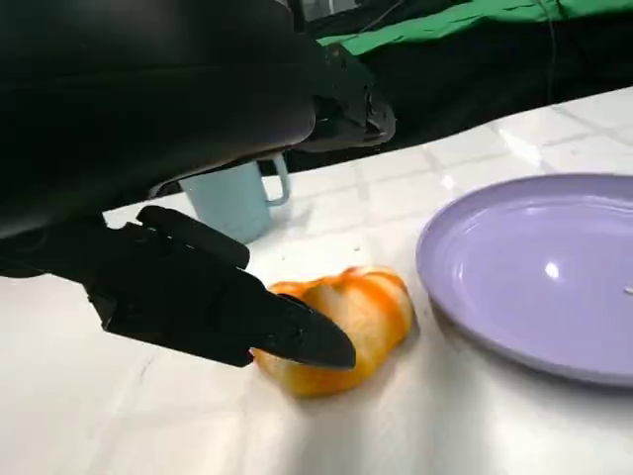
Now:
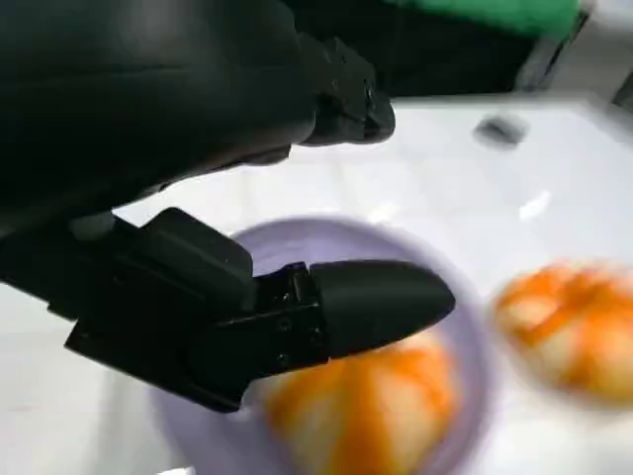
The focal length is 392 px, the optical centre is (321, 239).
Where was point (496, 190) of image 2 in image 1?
out of view
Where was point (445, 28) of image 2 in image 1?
[610, 37]
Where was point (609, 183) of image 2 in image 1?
out of view
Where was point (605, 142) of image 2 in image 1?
out of view
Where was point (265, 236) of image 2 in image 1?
[482, 202]
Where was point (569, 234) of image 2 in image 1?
out of view
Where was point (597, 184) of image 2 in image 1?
out of view
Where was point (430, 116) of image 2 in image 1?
[616, 109]
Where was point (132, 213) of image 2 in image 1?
[351, 210]
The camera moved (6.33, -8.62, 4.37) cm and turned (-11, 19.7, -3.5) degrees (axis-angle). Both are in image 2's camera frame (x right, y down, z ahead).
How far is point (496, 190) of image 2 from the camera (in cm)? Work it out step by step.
In image 1: out of view, so can't triangulate
Depth by eye ≈ 38.2 cm
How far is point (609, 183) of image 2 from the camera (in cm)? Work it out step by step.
In image 1: out of view, so can't triangulate
Depth by eye ≈ 39.7 cm
